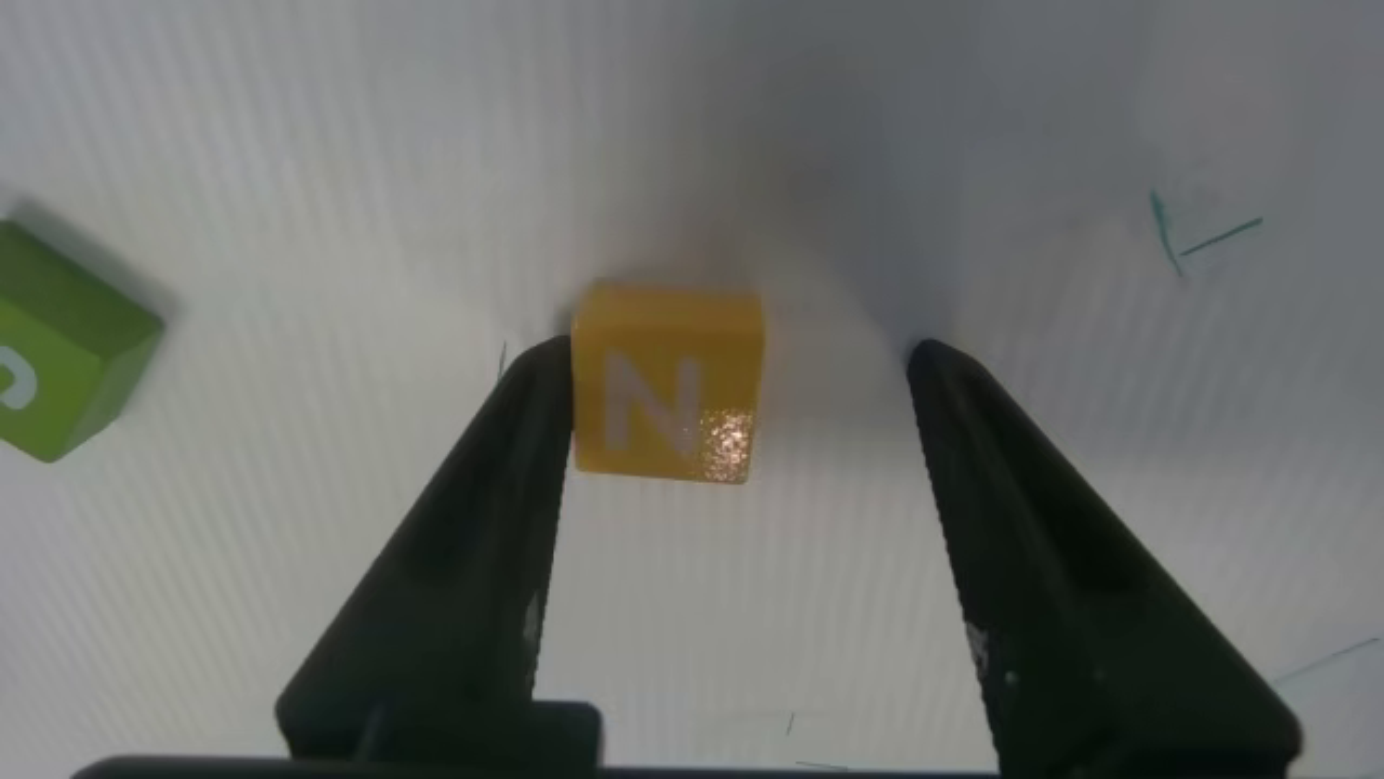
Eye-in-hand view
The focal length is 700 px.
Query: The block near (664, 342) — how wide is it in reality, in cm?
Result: 3.2 centimeters
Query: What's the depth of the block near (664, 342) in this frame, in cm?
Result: 11.8 centimeters
